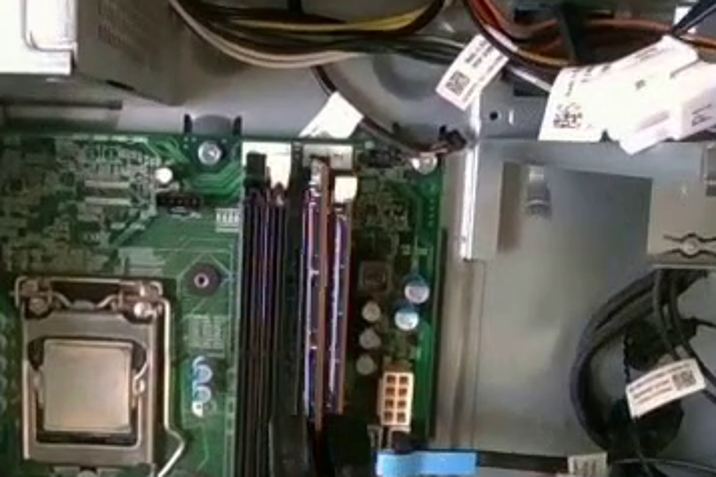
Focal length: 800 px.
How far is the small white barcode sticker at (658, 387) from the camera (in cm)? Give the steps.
Physical size ≈ 2.3 cm
Opposite edges: (629, 400), (699, 370)
Size in the image = √((699 − 629)² + (400 − 370)²) = 76 px
Distance = focal length × physical size / size in the image = 800 × 2.3 / 76 = 24.2 cm
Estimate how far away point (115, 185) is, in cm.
26.9
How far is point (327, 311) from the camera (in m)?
0.261
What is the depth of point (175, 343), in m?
0.275
